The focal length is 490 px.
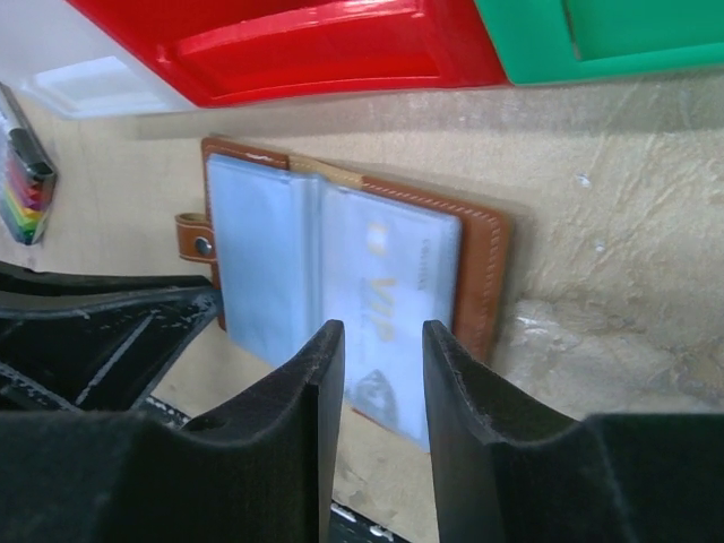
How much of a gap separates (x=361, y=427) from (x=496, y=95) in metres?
0.157

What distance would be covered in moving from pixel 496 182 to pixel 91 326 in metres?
0.182

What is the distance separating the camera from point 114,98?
0.695 ft

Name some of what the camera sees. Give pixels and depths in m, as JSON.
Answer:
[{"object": "VIP sleeve", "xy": [398, 284], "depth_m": 0.176}]

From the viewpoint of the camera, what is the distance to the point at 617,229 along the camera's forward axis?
133 mm

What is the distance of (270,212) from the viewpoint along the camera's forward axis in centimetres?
20.8

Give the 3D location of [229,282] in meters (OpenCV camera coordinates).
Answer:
(-0.065, 0.005, 0.245)

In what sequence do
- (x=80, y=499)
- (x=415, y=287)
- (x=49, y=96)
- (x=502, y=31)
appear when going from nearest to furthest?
(x=80, y=499) < (x=502, y=31) < (x=415, y=287) < (x=49, y=96)

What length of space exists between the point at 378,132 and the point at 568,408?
0.377 ft

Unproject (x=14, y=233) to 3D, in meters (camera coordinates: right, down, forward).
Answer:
(-0.280, -0.030, 0.408)

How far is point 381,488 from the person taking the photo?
23.3cm

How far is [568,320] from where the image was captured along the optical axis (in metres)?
0.150

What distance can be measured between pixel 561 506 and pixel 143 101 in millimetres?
211

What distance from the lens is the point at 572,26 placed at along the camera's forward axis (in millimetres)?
90

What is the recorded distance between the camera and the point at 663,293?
0.130 metres

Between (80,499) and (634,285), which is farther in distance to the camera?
(634,285)

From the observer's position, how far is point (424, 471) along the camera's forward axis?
211mm

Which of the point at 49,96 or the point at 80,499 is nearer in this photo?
the point at 80,499
